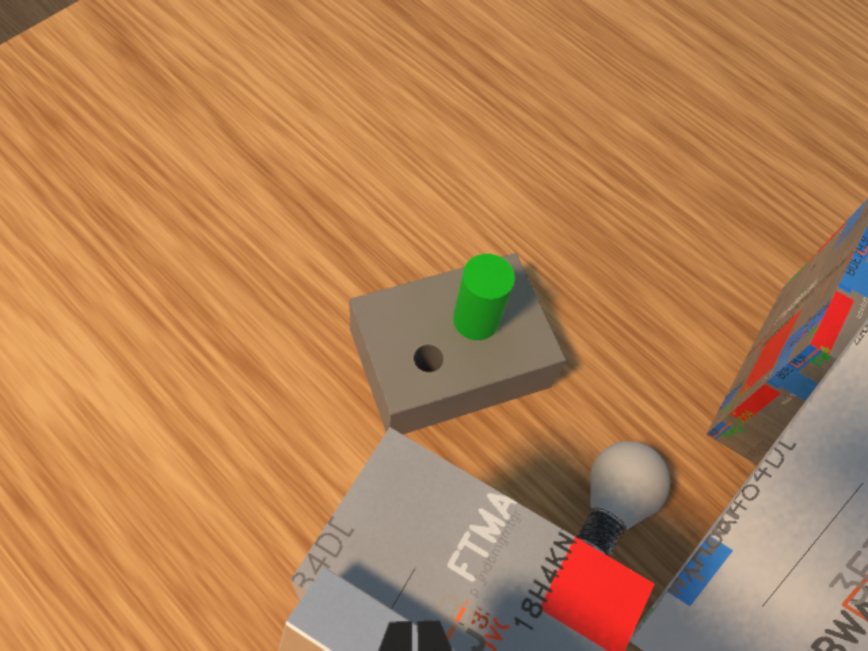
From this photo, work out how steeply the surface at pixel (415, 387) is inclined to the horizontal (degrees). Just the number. 0
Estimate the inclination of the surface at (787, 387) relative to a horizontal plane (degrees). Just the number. 90
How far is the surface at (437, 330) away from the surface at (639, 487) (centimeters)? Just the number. 11
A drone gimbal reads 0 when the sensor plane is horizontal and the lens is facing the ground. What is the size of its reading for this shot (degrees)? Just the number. 27
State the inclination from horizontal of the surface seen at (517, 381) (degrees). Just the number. 89
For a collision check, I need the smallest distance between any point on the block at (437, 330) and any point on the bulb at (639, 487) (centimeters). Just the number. 4
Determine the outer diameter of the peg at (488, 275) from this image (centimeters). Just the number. 2
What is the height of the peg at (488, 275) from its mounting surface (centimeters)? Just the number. 4
